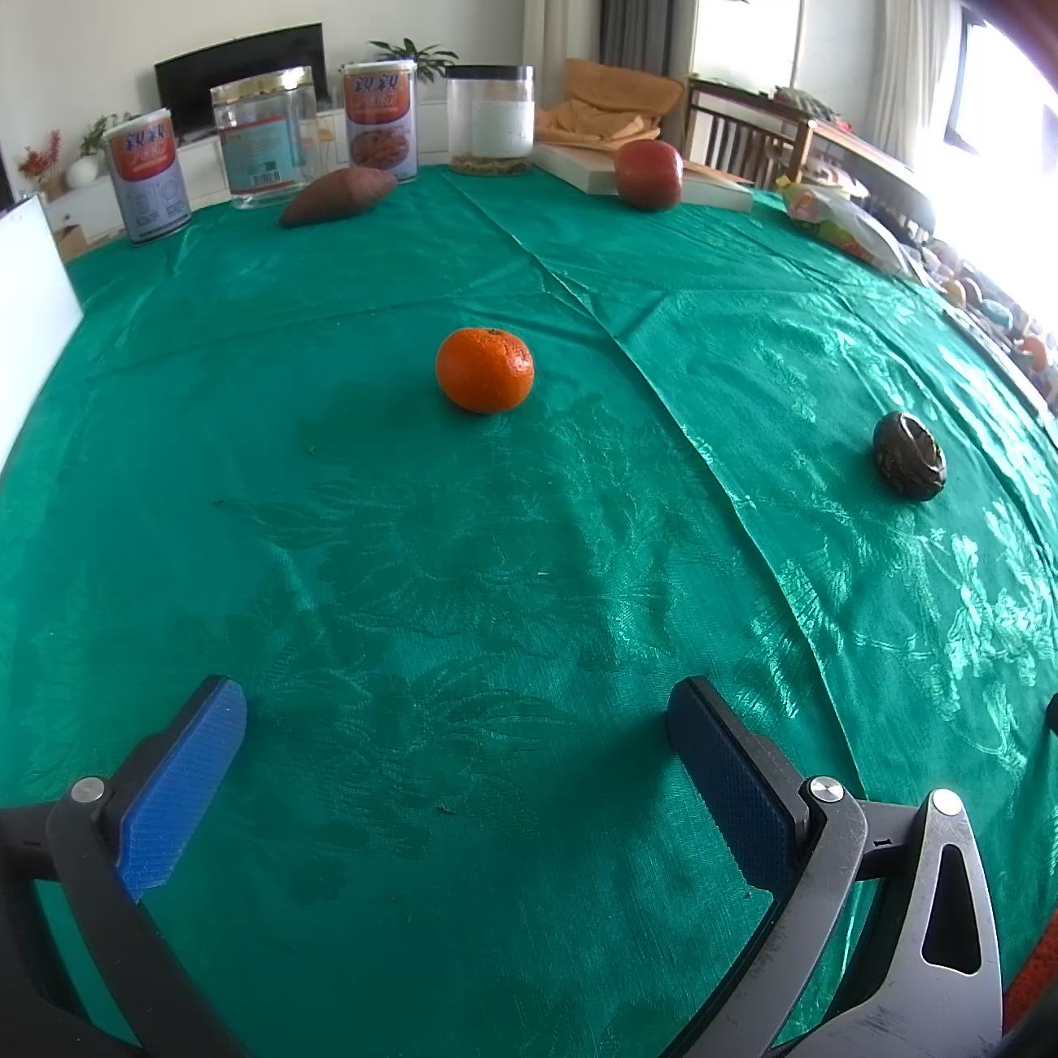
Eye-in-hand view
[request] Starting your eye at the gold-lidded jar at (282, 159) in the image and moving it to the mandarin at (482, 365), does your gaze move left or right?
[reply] Right
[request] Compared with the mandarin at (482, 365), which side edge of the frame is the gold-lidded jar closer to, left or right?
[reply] Left
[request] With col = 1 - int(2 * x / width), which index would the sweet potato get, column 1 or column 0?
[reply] Column 1
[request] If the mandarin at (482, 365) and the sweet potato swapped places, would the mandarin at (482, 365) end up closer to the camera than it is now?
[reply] No
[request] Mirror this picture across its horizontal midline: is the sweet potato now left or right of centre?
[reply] Left
